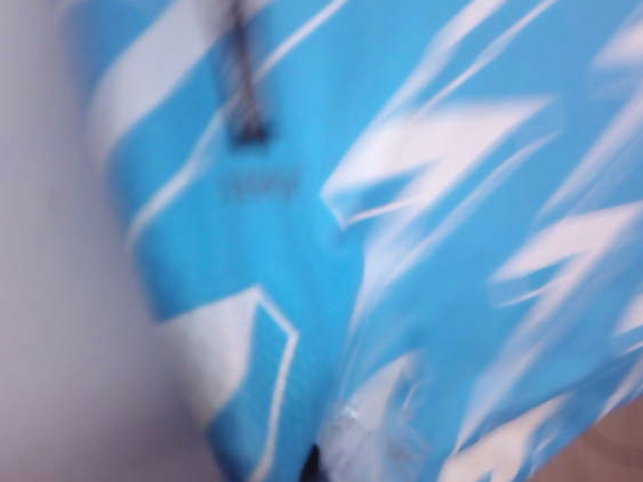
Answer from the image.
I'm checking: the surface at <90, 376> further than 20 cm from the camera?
No.
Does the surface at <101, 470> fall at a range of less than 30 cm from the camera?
Yes.
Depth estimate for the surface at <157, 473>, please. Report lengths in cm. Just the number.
13.6
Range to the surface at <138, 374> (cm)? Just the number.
13.1
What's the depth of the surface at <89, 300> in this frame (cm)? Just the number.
12.3
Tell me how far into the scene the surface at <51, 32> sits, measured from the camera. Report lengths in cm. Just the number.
11.3
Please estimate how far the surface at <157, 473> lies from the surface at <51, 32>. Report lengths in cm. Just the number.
10.8
